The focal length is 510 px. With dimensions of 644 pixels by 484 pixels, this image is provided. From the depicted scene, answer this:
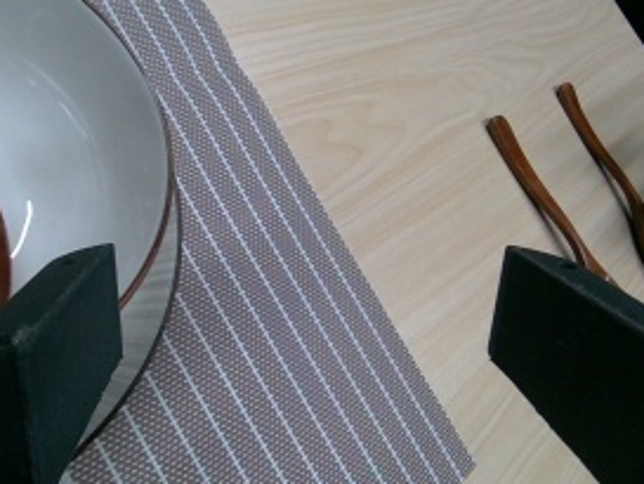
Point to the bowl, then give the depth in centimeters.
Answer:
(81, 109), 14.3 centimeters

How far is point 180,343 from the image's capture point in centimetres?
19.2

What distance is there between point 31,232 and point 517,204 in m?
0.292

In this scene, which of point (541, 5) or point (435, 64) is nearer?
point (435, 64)

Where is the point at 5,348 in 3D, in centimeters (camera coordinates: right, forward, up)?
(-4.0, 6.0, -1.3)

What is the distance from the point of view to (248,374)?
0.668ft

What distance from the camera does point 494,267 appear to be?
0.313 metres

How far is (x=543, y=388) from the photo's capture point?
0.093 meters

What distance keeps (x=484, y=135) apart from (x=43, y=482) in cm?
33.8

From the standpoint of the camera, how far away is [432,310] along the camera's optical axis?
0.273 metres

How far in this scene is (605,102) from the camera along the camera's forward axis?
0.474 m

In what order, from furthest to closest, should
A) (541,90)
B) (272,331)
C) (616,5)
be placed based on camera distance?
(616,5) → (541,90) → (272,331)

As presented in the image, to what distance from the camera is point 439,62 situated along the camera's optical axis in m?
0.354

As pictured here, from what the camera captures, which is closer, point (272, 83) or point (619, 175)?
point (272, 83)

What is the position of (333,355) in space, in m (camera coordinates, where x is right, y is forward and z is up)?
(0.004, 0.229, -0.050)

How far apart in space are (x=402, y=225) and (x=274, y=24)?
0.129m

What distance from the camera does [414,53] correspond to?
13.45 inches

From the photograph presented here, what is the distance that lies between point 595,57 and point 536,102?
14.1 cm
